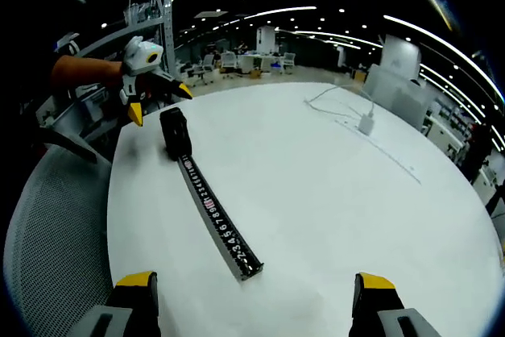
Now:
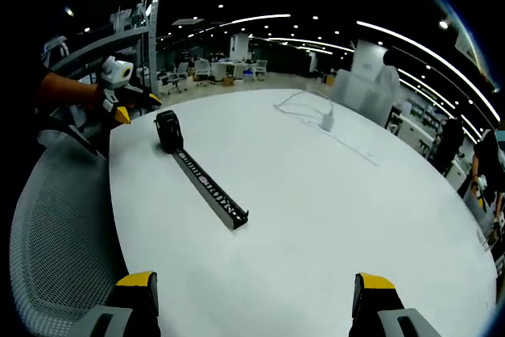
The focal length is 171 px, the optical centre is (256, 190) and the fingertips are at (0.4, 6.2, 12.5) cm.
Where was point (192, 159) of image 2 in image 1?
[199, 169]
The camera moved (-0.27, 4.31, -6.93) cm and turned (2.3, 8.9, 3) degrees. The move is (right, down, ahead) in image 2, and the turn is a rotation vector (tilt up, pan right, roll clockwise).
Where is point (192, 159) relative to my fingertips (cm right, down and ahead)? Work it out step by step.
In image 1: (199, 169)
Lens distortion: too large to triangulate
Estimated depth ≈ 30.4 cm
Right of the camera ≈ -12.2 cm
Down from the camera ≈ -5.9 cm
From the fingertips = (right, down, depth) - fingertips = (-12.2, -5.9, 30.4) - (0.4, 6.2, 12.5) = (-12.6, -12.1, 17.9) cm
Would the fingertips close on that exact spot? no
